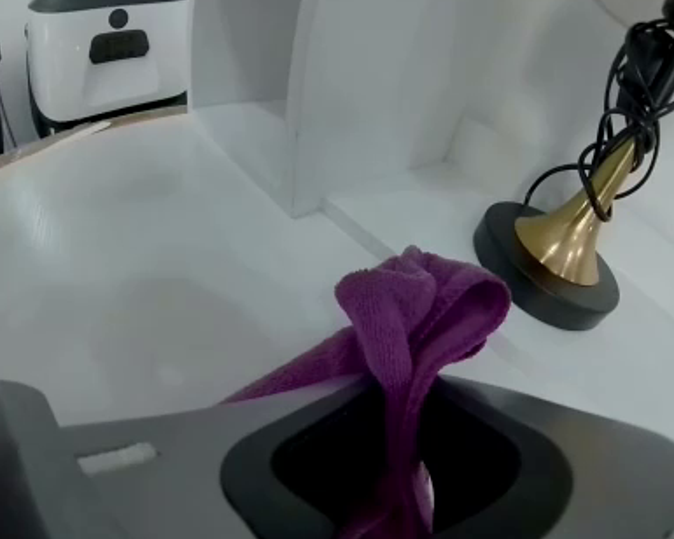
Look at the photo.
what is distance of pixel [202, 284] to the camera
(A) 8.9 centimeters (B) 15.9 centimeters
B

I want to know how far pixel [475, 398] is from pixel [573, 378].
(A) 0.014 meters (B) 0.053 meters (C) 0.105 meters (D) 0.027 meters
C

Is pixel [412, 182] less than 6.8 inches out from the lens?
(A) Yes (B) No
B

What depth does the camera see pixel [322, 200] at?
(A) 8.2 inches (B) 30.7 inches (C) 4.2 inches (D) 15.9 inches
A

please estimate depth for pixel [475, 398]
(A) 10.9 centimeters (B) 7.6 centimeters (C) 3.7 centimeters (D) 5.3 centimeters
B

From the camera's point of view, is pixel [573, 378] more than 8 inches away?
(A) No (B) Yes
A

